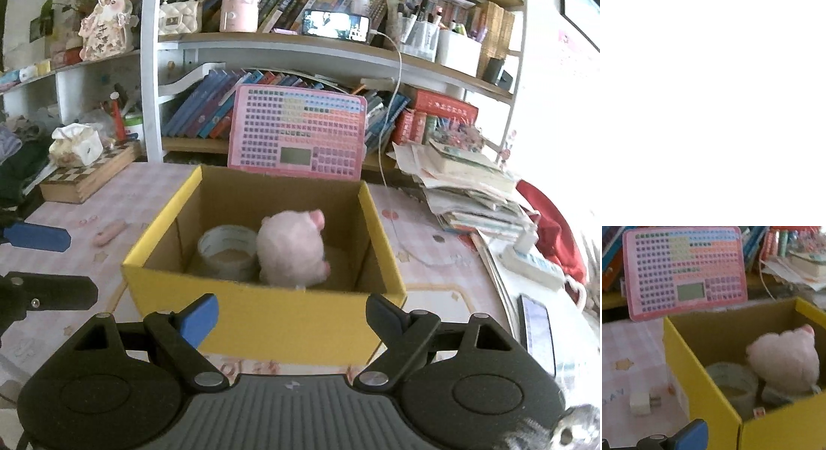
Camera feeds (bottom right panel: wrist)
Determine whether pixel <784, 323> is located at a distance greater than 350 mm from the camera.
yes
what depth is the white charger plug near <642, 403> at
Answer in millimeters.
359
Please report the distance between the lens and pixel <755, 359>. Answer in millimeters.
374
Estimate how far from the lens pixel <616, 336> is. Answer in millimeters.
564
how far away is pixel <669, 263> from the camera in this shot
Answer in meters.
0.645
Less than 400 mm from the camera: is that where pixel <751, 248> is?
no
